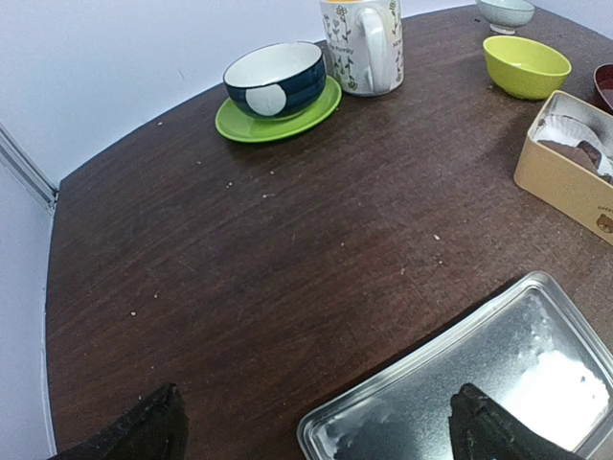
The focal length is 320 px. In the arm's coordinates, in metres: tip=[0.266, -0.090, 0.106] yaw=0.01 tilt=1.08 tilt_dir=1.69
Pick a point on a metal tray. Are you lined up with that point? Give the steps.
Metal tray: pixel (527, 347)
Going straight down, the gripper lands at: (349, 425)
Error right in the image ≈ 0.117 m
Error up in the image ≈ 0.034 m
Image right, in the arm's axes = (cos(yaw), sin(yaw)) = (cos(0.01), sin(0.01)) = (1.000, 0.010)
Image up, in the arm's axes = (-sin(yaw), cos(yaw)) = (-0.010, 1.000)
Move = error right × image right + error up × image up = 0.117 × (1.000, 0.010) + 0.034 × (-0.010, 1.000) = (0.117, 0.035) m
New position = tip + move = (0.266, -0.090) + (0.117, 0.035) = (0.383, -0.055) m
Distance to move = √(0.117² + 0.035²) = 0.122 m
Lined up (within 0.02 m)? 0.122 ≥ 0.02, so no
